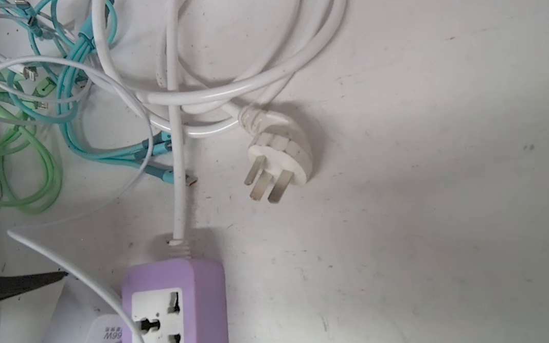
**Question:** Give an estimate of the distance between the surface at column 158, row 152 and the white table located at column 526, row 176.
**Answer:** 21 cm

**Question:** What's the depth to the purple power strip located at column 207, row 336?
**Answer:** 17 cm

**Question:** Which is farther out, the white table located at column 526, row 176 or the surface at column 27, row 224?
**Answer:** the surface at column 27, row 224

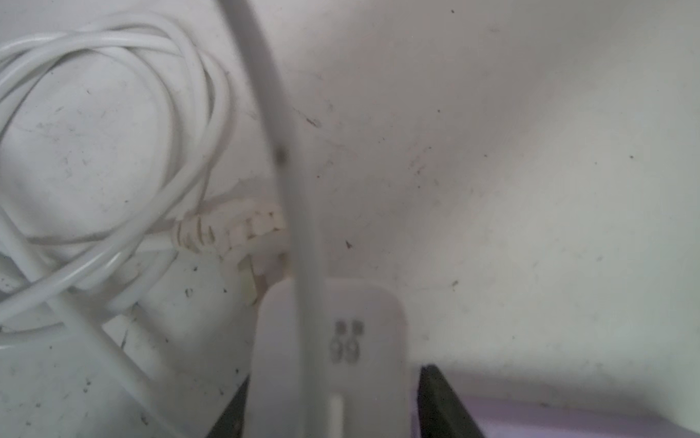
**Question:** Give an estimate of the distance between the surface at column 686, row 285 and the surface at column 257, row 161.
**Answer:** 19 cm

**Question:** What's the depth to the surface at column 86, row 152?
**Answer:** 16 cm

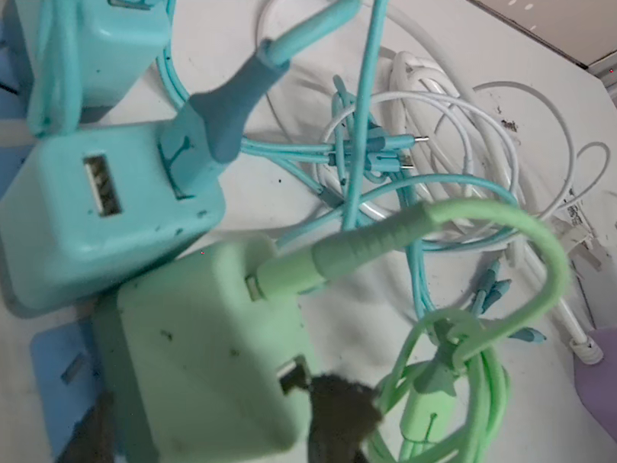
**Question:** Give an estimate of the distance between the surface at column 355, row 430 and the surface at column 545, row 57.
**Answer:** 63 cm

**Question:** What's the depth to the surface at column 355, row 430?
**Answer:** 10 cm

